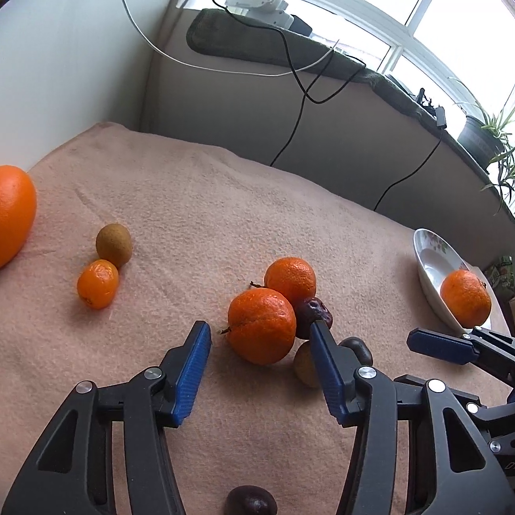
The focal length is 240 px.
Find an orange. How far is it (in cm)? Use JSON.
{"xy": [262, 321], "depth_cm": 11.1}
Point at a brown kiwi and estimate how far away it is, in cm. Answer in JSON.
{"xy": [114, 247], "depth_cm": 12.4}
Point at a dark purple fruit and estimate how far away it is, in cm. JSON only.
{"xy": [310, 310], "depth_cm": 12.9}
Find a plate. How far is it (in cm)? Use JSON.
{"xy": [438, 258], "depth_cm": 28.6}
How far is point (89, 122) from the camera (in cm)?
20.6
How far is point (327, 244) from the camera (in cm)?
22.1
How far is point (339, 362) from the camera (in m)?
0.08
